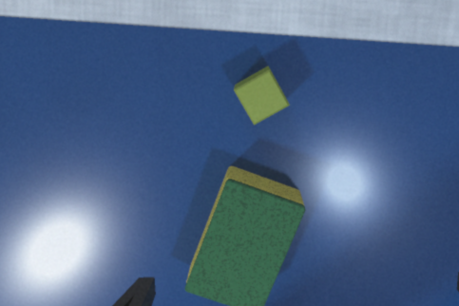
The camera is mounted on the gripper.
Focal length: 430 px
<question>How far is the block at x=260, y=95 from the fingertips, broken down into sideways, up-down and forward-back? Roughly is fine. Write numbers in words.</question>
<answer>One centimetre left / two centimetres up / twenty-one centimetres forward</answer>
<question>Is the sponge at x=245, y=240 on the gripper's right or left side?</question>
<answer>Left</answer>
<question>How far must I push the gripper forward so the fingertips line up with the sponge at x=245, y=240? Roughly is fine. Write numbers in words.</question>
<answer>Twenty-one centimetres</answer>
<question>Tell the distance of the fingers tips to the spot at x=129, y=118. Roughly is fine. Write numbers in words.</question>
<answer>Twenty-seven centimetres</answer>
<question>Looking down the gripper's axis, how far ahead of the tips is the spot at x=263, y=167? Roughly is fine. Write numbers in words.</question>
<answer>Twenty-four centimetres</answer>
